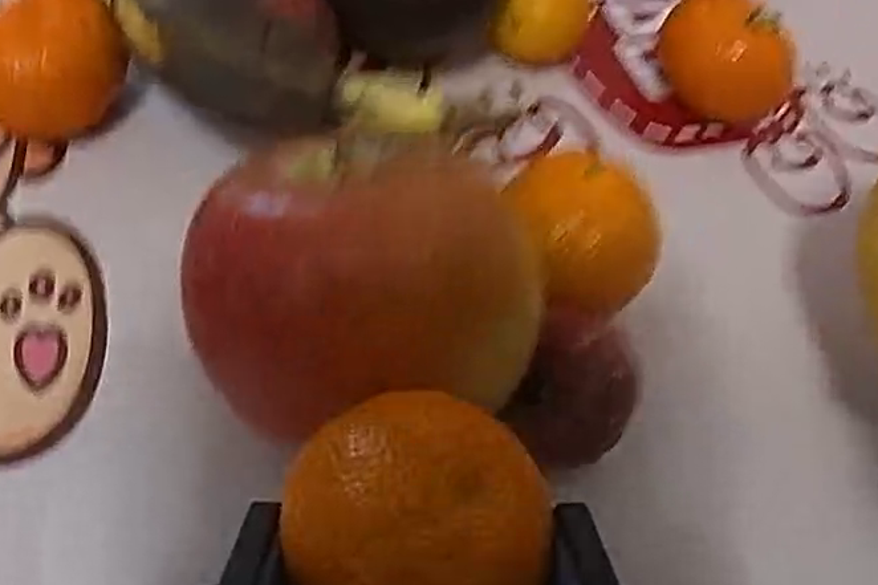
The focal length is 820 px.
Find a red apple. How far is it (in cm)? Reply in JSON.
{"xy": [346, 271], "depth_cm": 12.7}
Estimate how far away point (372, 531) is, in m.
0.100
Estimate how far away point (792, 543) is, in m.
0.181
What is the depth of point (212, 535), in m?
0.166
